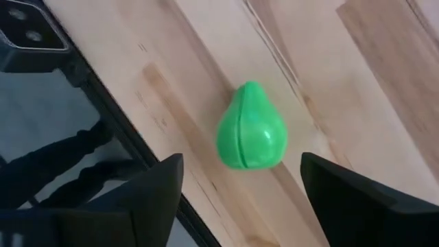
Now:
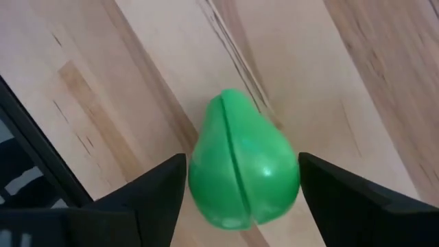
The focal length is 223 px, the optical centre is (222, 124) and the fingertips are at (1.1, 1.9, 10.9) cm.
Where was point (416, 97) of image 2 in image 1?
[407, 72]
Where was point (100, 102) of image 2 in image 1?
[172, 90]
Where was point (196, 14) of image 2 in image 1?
[243, 21]
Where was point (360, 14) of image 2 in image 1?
[362, 17]
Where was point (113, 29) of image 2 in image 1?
[183, 36]
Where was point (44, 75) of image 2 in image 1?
[132, 73]
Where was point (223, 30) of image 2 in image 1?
[264, 33]
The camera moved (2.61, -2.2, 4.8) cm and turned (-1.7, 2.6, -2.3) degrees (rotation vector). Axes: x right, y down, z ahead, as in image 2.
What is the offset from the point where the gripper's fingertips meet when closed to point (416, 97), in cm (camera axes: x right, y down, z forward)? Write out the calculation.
In image 1: (407, 72)
Lens distortion: small
With the camera's turn undone = (407, 72) rotated by (1.7, -2.6, 2.3) degrees = (394, 74)
Parallax in y = 74 - 97 = -23 px
Pixels from centre = 74 - 124 = -50 px
Depth = (focal length × move down - pixels from centre × move ahead) / parallax = (223 × (-2.2) - (-50) × 4.8) / (-23) = (-490.6 - (-240)) / (-23) = -250.6 / (-23) = 10.9 cm
Right of the camera = (x - centre x) × depth / focal length = (416 - 222) × 10.9 / 223 = 9.5 cm
Down from the camera = (y - centre y) × depth / focal length = (97 - 124) × 10.9 / 223 = -1.3 cm
Offset = (right, down, depth) - fingertips = (9.5, -1.3, 10.9) - (1.1, 1.9, 10.9) = (8.4, -3.2, 0.0) cm
Between the fingers? no
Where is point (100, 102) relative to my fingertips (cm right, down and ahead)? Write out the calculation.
In image 1: (172, 90)
Lens distortion: small
With the camera's turn undone = (172, 90) rotated by (1.7, -2.6, 2.3) degrees = (163, 81)
Parallax in x = 163 - 100 = 63 px
Pixels from centre = 163 - 222 = -59 px
Depth = (focal length × move right - pixels from centre × move ahead) / parallax = (223 × 2.61 - (-59) × 4.8) / 63 = (582.03 - (-283.2)) / 63 = 865.23 / 63 = 13.7 cm
Right of the camera = (x - centre x) × depth / focal length = (100 - 222) × 13.7 / 223 = -7.5 cm
Down from the camera = (y - centre y) × depth / focal length = (102 - 124) × 13.7 / 223 = -1.4 cm
Offset = (right, down, depth) - fingertips = (-7.5, -1.4, 13.7) - (1.1, 1.9, 10.9) = (-8.6, -3.3, 2.8) cm
Between the fingers? no
